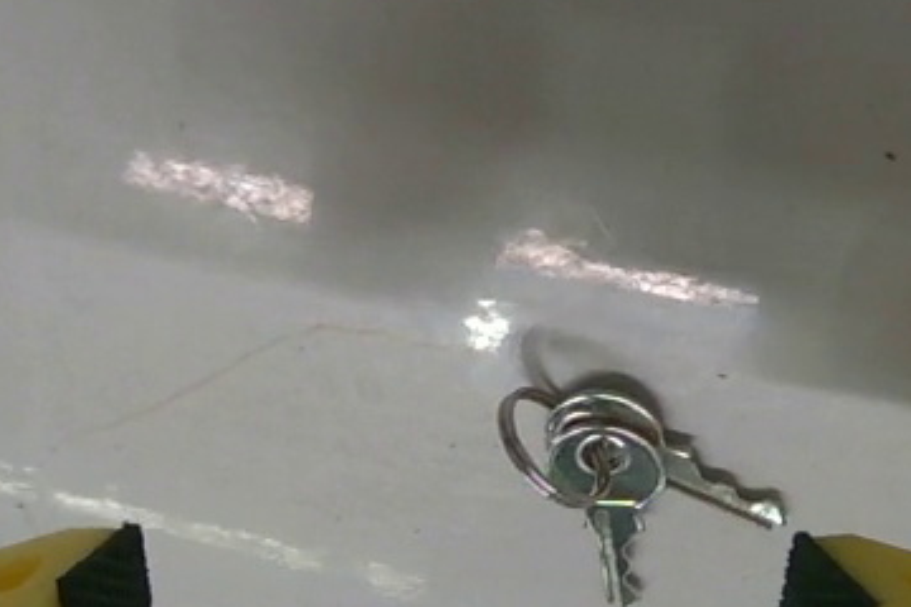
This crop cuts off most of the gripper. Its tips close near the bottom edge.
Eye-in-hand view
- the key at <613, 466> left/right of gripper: Right.
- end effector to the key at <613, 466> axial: 27 mm.
